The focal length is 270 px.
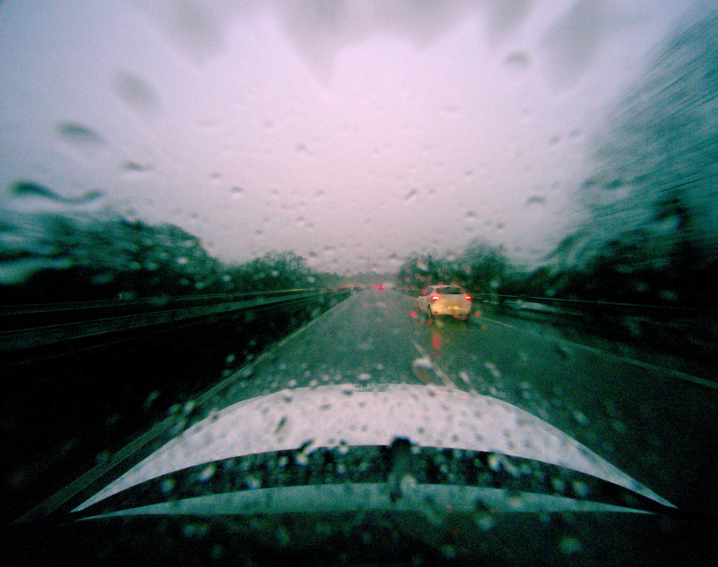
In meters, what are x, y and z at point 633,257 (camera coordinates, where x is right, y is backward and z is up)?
(13.08, -13.04, 1.19)

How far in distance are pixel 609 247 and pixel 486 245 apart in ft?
73.5

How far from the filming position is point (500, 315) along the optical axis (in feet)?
32.0

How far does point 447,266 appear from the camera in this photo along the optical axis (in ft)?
33.0

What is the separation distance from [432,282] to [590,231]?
11725 mm

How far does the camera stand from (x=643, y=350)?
1269 centimetres

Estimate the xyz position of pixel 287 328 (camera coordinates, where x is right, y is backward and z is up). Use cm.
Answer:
(-263, -921, -157)

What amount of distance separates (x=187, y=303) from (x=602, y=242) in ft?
60.3

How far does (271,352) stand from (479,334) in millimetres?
7462

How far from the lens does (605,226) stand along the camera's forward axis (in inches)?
586

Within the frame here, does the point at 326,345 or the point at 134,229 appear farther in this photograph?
the point at 134,229

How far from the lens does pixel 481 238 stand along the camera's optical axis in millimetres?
36037

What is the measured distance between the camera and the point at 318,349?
6270mm

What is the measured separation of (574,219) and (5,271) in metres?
33.1

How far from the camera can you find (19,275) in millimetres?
15483

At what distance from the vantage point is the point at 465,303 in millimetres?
10029

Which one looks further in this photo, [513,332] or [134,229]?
[134,229]

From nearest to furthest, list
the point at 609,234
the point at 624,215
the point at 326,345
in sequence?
the point at 326,345
the point at 624,215
the point at 609,234

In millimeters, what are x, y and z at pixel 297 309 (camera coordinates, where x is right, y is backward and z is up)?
(-4055, -16474, -1677)

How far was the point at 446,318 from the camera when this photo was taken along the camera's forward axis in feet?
33.2

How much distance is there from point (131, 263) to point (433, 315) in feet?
89.3

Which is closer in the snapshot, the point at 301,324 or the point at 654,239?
the point at 301,324

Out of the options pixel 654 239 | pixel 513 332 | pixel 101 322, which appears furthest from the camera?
pixel 654 239
